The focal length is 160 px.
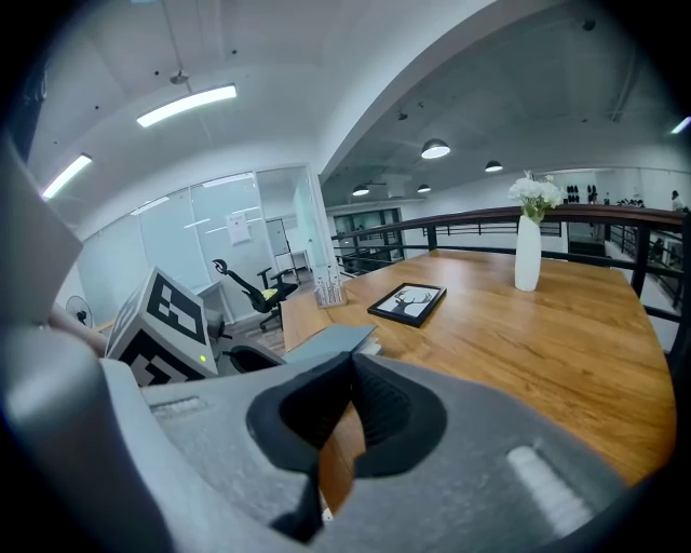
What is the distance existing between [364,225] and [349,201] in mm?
1171

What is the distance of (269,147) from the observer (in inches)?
88.00

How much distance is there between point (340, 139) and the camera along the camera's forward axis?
1.79m

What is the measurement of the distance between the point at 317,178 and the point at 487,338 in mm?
3170

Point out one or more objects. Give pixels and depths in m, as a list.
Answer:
- notebook (329, 340): 0.339 m

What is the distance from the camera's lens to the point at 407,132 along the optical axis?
9.854 ft

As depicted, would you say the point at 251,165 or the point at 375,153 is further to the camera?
the point at 375,153

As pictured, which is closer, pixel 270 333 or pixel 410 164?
pixel 270 333

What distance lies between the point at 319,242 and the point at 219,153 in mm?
2398

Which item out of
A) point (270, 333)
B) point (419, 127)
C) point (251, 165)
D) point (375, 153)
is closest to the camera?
point (270, 333)

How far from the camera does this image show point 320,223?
2.84m

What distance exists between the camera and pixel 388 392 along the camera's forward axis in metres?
0.07

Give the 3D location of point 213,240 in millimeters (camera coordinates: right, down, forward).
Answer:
(-2182, -526, 2181)

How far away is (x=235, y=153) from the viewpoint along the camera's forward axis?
2.04m

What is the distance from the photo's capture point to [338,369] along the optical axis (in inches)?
3.44

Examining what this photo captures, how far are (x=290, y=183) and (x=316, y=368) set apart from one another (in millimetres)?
3807

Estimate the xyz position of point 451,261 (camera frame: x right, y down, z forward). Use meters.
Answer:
(0.502, -0.053, 0.712)

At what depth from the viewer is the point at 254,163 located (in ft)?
7.23
